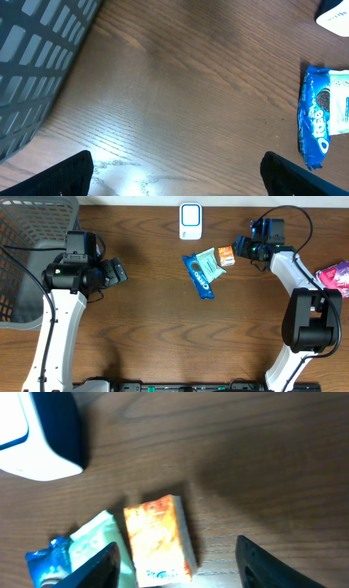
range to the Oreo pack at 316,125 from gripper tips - 363 millimeters
